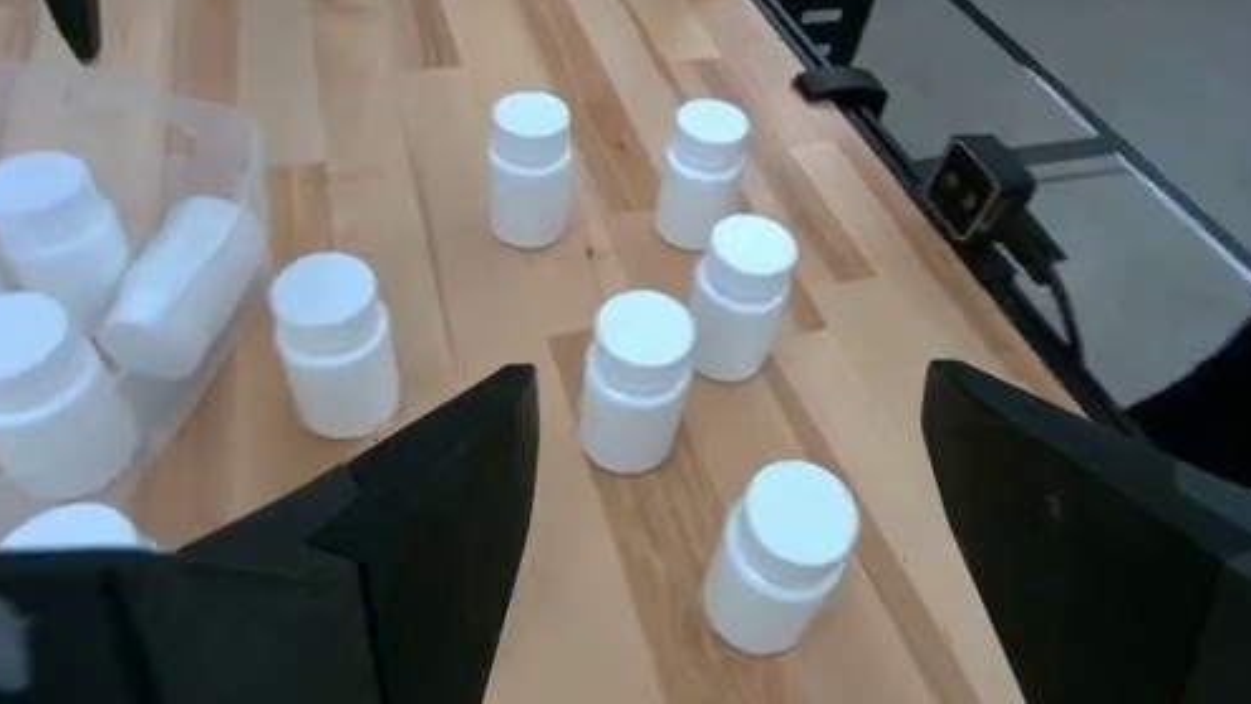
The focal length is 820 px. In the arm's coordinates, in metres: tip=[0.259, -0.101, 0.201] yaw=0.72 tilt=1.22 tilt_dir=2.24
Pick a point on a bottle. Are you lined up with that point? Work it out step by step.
Bottle: pixel (788, 543)
Where the gripper would land if lowered vertically: below the image
Offset right in the image ~ 0.044 m
Offset up in the image ~ 0.060 m
Image right, in the arm's axes = (cos(yaw), sin(yaw)) = (cos(0.72), sin(0.72)) = (0.752, 0.659)
Image up, in the arm's axes = (-sin(yaw), cos(yaw)) = (-0.659, 0.752)
Move = offset right * image right + offset up * image up = 0.044 * (0.752, 0.659) + 0.060 * (-0.659, 0.752) = (-0.006, 0.074) m
New position = tip + move = (0.259, -0.101) + (-0.006, 0.074) = (0.253, -0.027) m
Length of the move = sqrt((-0.006)**2 + 0.074**2) = 0.074 m
Lined up (within 0.02 m)? 0.074 >= 0.02, so no
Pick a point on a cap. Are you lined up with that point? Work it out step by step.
Cap: pixel (528, 112)
Where the gripper would land if lowered vertically: below the image
Offset right in the image ~ -0.059 m
Offset up in the image ~ 0.262 m
Image right, in the arm's axes = (cos(yaw), sin(yaw)) = (cos(0.72), sin(0.72)) = (0.752, 0.659)
Image up, in the arm's axes = (-sin(yaw), cos(yaw)) = (-0.659, 0.752)
Move = offset right * image right + offset up * image up = -0.059 * (0.752, 0.659) + 0.262 * (-0.659, 0.752) = (-0.217, 0.158) m
New position = tip + move = (0.259, -0.101) + (-0.217, 0.158) = (0.042, 0.057) m
Length of the move = sqrt((-0.217)**2 + 0.158**2) = 0.268 m
Lined up (within 0.02 m)? 0.268 >= 0.02, so no
